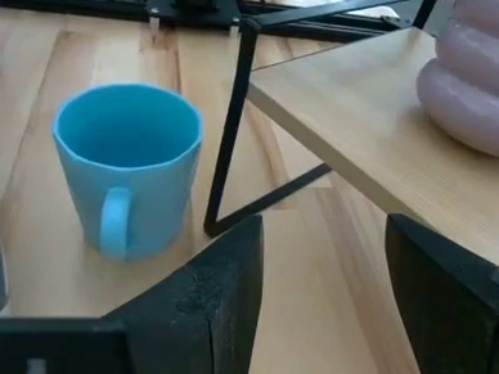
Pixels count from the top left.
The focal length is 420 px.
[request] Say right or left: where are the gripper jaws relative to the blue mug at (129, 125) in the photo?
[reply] Right.
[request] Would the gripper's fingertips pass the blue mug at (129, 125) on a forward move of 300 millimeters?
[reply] Yes.
